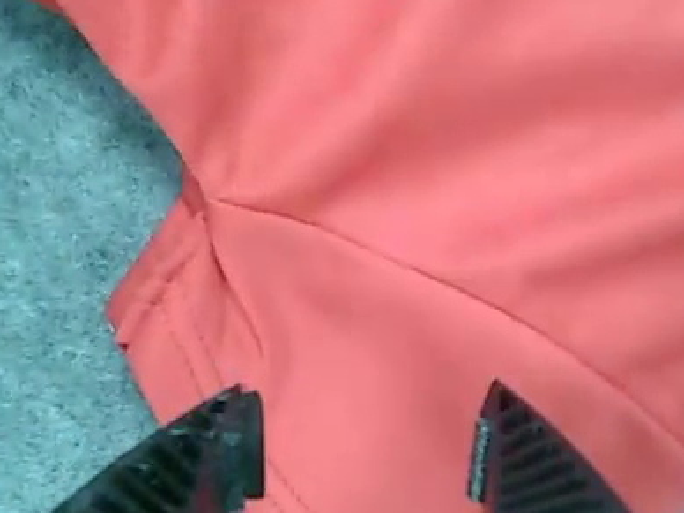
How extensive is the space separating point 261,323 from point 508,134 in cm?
6.8

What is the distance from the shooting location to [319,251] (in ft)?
0.582

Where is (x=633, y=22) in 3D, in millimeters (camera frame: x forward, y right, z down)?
(171, 60, -48)

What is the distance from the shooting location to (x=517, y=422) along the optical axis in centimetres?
12.4

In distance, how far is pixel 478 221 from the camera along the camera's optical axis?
178 mm

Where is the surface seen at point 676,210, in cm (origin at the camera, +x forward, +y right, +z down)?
(17.8, 7.2, -1.0)

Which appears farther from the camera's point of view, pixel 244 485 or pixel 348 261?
pixel 348 261

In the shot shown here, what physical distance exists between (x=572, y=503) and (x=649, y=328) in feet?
0.295

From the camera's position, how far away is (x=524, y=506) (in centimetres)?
10.2

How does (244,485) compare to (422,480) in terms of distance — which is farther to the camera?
(422,480)

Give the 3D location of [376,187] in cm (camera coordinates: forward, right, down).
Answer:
(17.7, 0.7, -1.5)

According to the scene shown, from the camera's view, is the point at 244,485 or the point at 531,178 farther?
the point at 531,178

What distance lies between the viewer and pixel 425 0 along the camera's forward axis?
6.57 inches

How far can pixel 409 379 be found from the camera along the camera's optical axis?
0.183 meters

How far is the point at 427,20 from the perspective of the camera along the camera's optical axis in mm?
167

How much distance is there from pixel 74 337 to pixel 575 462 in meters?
0.119

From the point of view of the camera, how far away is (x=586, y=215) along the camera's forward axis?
178 mm

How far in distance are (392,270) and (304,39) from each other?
5.2 centimetres

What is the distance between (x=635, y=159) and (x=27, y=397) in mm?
148

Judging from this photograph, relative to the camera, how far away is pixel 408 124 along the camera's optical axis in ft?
0.566

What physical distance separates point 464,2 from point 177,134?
0.064 m
